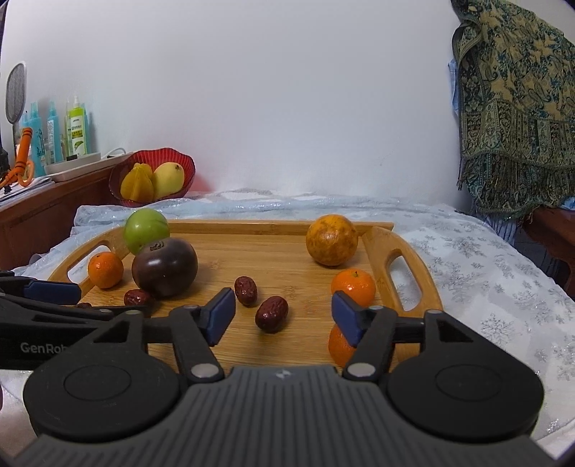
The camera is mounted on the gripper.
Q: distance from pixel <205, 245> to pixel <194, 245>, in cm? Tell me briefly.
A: 1.5 cm
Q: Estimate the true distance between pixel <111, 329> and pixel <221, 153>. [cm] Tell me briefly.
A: ~67.9 cm
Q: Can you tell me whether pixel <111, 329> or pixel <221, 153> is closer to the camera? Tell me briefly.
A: Pixel <111, 329> sits closer.
